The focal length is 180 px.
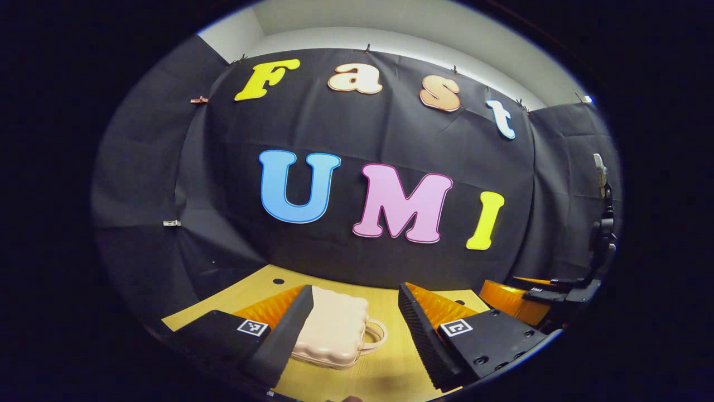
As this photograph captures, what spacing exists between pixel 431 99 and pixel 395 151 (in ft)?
1.143

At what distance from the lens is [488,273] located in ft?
2.416

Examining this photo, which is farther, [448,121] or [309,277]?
[309,277]

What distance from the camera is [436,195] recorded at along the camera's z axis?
2.253 feet

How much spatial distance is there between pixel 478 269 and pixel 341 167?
2.985 feet

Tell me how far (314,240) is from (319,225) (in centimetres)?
8.8

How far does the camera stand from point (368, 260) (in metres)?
0.771

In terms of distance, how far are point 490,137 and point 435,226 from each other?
1.827 feet

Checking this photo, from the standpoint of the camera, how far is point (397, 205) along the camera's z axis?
2.309 ft

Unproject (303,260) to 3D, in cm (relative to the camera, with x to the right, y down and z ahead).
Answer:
(-26.0, 31.1, 80.2)

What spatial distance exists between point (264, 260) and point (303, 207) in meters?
0.435

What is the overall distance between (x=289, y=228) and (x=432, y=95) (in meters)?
0.942

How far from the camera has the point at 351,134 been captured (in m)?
0.646

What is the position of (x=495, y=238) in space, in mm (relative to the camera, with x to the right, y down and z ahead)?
(710, 197, 694)

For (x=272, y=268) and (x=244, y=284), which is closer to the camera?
(x=244, y=284)

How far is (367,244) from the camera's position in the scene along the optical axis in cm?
75.1

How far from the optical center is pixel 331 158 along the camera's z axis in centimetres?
66.4

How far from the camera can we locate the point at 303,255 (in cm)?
79.2

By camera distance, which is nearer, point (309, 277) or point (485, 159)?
point (485, 159)

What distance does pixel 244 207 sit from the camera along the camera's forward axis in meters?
0.732

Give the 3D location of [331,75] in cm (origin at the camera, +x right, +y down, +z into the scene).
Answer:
(-10.9, -63.8, 58.4)
